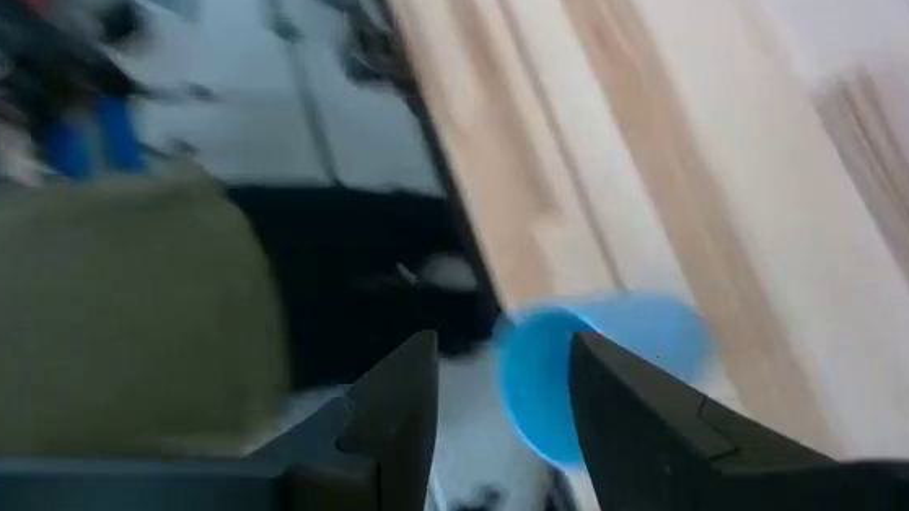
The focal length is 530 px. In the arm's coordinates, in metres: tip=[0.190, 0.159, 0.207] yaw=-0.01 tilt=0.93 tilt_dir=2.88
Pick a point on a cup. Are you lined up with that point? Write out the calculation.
Cup: at (540, 378)
Where the gripper would land if it went straight down: (850, 256)
Offset right in the picture ≈ -0.100 m
Offset up in the picture ≈ -0.067 m
Picture right, in the arm's axes = (cos(yaw), sin(yaw)) = (cos(-0.01), sin(-0.01)) = (1.000, -0.010)
Picture up, in the arm's axes = (-sin(yaw), cos(yaw)) = (0.010, 1.000)
Move = offset right × picture right + offset up × picture up = -0.100 × (1.000, -0.010) + (-0.067) × (0.010, 1.000) = (-0.101, -0.066) m
Target = tip + move = (0.190, 0.159) + (-0.101, -0.066) = (0.089, 0.093) m
Length of the move = √((-0.101)² + (-0.066)²) = 0.121 m
Lined up (within 0.02 m)? 0.121 ≥ 0.02, so no
